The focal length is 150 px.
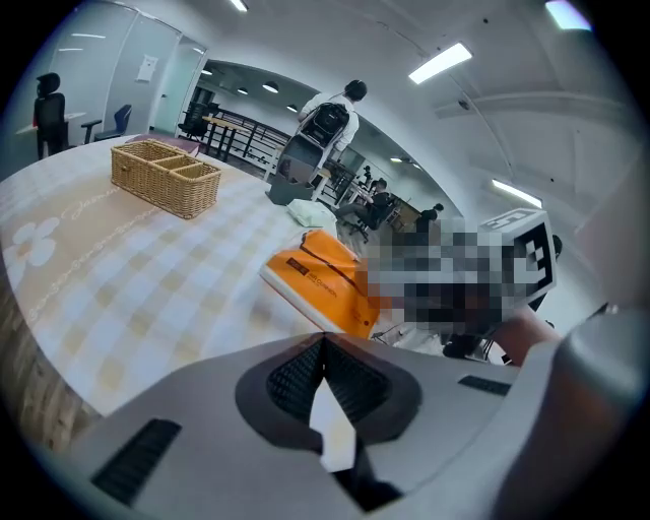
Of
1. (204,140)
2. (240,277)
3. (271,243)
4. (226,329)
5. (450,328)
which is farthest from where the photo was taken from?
(204,140)

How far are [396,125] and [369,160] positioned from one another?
136.5 centimetres

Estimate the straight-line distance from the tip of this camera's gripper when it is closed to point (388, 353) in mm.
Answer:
46

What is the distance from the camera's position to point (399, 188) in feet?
13.433

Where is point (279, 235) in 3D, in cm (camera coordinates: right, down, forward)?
(-12.1, -6.8, 39.7)

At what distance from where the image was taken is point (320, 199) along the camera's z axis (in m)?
3.444

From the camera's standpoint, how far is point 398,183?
4033mm

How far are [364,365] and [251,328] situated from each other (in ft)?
0.601

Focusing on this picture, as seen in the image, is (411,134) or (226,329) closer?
(226,329)

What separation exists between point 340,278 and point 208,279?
20.1 cm

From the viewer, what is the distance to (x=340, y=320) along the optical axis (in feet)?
0.562

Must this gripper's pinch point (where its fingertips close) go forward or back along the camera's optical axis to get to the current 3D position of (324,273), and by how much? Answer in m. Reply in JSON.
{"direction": "forward", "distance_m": 0.065}

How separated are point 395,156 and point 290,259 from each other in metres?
4.959

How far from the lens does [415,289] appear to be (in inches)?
5.24

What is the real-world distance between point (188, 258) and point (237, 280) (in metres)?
0.093

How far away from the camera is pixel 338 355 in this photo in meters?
0.087

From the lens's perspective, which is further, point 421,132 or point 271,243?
point 421,132

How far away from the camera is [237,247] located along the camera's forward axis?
0.936 feet

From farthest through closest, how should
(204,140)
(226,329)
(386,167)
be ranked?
(386,167)
(204,140)
(226,329)

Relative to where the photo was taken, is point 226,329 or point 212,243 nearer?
point 226,329

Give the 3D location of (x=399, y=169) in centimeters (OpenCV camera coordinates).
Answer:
(215.3, -265.7, 380.3)

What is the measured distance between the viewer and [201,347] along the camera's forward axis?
0.139 m

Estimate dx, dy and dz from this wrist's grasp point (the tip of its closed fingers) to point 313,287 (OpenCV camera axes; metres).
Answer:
(-0.021, -0.022, 0.063)

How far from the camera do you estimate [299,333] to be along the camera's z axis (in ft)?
0.749

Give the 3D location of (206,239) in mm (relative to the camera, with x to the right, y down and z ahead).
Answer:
(-230, -42, 253)

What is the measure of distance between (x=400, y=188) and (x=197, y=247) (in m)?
5.070

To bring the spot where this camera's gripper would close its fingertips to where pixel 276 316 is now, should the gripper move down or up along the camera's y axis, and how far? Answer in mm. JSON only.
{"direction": "down", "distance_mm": 35}
